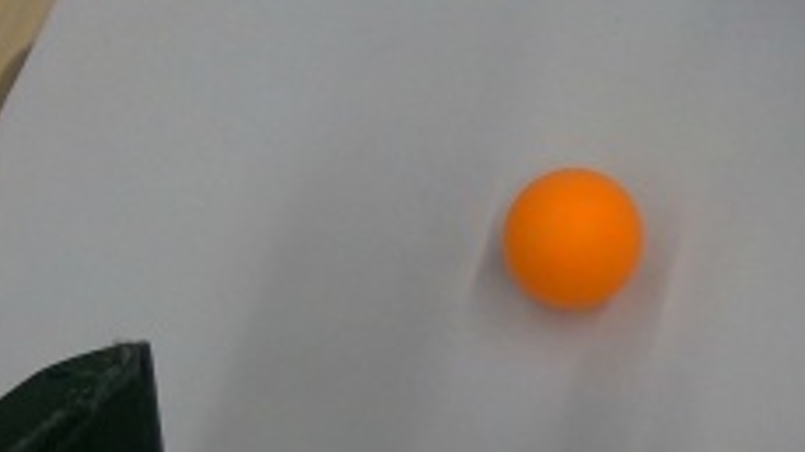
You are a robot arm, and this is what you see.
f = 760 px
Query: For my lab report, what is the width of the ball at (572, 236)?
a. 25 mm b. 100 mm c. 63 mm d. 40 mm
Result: d
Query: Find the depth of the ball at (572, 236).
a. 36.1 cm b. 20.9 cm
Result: b
